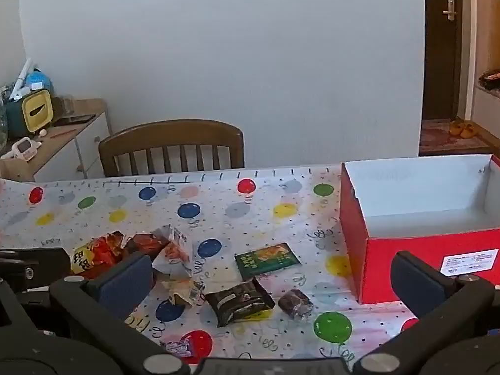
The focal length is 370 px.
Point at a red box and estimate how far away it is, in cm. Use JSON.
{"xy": [461, 212], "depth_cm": 59.1}
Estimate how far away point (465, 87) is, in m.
2.84
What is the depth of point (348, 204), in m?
0.53
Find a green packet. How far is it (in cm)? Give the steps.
Location: (266, 259)
Edges: (238, 268), (292, 252)
Size in the image = sqrt((292 - 238)^2 + (268 - 252)^2) = 56 px
Real size: about 8.2 cm
Distance from the camera = focal length * real size / size in the image = 370 * 8.2 / 56 = 54.2 cm
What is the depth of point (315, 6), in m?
1.25
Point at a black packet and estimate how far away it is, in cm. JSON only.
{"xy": [232, 304], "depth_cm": 42.8}
